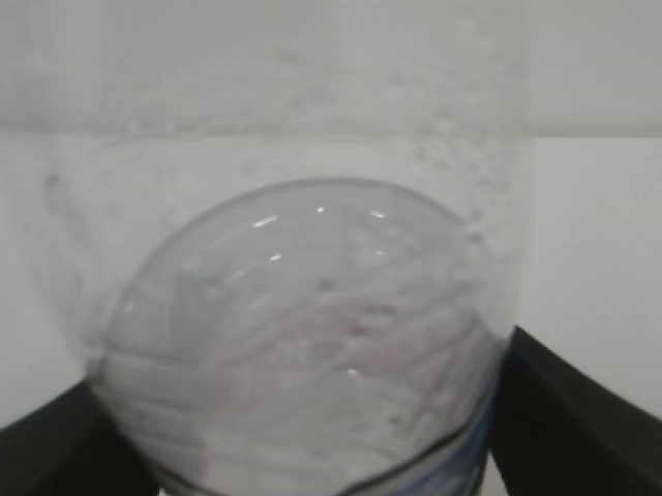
i need the depth for the spot at (580, 446)
In inches, please. Number only.
Answer: 2.9
i need the depth for the spot at (484, 129)
In inches, please. Number only.
Answer: 13.8
i need the depth for the spot at (82, 104)
In inches, please. Number only.
Answer: 15.1
i need the depth for the spot at (578, 367)
In inches, please. Number only.
Answer: 8.1
i need the depth for the spot at (615, 295)
In inches, please. Number only.
Answer: 9.1
i need the depth for the spot at (47, 452)
In inches, please. Number only.
Answer: 2.7
